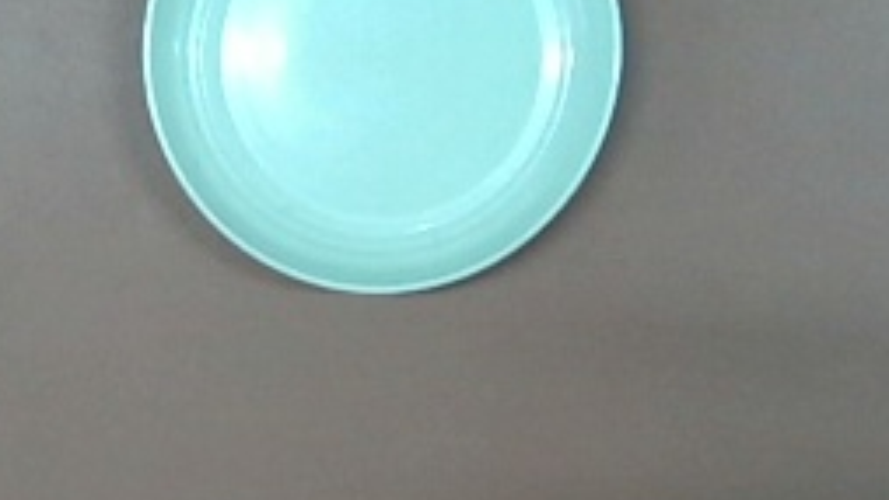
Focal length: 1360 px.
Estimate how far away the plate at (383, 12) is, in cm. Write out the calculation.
Actual size ≈ 19.8 cm
Opposite edges: (145, 48), (621, 48)
Apparent size = 621 - 145 = 476 px
Distance from the camera = focal length * actual size / apparent size = 1360 * 19.8 / 476 = 56.6 cm
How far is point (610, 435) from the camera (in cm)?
61.1
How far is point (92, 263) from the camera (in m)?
0.607
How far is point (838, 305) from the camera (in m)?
0.596
